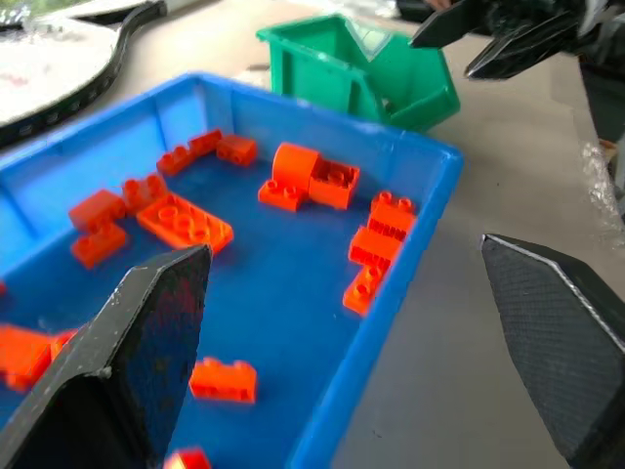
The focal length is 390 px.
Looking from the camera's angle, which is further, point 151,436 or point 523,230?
point 523,230

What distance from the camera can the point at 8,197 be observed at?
0.694 ft

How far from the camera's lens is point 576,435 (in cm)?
6.5

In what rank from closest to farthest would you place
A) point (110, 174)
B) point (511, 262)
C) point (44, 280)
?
1. point (511, 262)
2. point (44, 280)
3. point (110, 174)

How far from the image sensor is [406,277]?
172mm

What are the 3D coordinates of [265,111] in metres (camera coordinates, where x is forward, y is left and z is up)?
(0.290, 0.037, 0.094)

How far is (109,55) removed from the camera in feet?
1.398

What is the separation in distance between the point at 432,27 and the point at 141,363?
299 mm

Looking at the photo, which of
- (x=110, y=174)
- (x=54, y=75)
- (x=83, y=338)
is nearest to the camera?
(x=83, y=338)

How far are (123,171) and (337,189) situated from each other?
152 millimetres

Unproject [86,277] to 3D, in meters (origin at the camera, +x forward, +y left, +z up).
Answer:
(0.225, 0.134, -0.024)

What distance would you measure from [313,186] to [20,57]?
1.337ft

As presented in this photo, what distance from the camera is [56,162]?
0.753ft

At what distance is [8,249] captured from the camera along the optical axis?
8.60 inches

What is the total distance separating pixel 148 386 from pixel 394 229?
0.200m

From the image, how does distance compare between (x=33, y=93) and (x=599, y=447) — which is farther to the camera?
(x=33, y=93)

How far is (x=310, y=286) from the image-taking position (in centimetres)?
22.8

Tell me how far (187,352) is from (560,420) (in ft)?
0.241

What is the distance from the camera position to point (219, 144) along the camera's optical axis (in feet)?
1.021

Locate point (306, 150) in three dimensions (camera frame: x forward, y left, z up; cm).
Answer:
(27.5, 0.5, 6.1)

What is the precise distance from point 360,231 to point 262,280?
0.224 ft

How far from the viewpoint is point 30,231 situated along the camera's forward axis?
0.746 feet

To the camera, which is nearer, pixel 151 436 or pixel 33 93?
pixel 151 436
